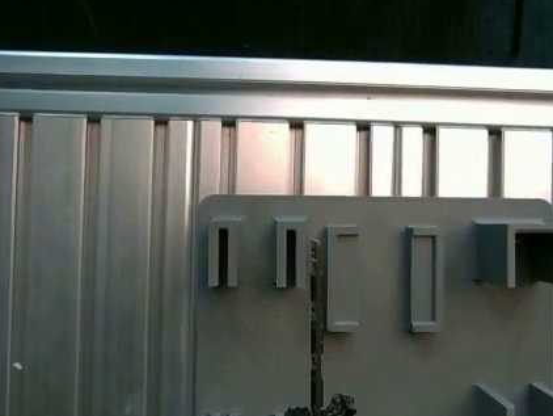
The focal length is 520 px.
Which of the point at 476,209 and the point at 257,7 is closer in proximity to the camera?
the point at 476,209

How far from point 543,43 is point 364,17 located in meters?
0.402

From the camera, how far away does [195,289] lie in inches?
11.72

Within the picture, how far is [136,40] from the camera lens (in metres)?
1.120

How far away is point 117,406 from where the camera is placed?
0.978 feet

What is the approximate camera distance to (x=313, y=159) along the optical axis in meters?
0.304

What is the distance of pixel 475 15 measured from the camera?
113.5cm

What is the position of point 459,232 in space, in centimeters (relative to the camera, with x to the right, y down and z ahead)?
(10.6, 1.4, 29.9)

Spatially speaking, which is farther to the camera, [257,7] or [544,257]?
[257,7]

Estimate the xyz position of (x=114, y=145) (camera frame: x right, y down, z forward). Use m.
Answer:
(-0.094, -0.036, 0.302)

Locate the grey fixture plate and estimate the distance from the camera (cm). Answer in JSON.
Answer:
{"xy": [388, 387], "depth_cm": 29.6}

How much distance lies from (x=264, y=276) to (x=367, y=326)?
66 millimetres

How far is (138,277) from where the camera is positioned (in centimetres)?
30.0

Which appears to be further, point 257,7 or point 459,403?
point 257,7

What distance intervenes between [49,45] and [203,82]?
970 mm

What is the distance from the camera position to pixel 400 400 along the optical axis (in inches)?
11.67

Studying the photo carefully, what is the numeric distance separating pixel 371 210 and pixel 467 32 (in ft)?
3.248

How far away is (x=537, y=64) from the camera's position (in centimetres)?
113.8
